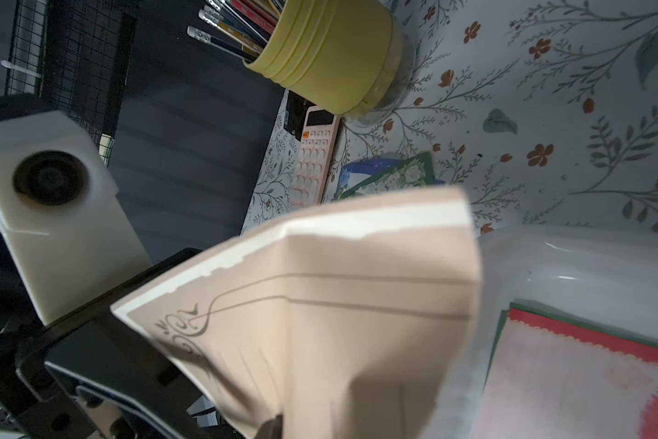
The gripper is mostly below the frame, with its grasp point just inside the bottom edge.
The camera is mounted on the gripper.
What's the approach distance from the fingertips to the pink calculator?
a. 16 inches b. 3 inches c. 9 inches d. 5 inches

a.

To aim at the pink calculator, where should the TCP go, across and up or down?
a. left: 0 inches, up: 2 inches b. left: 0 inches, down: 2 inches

a.

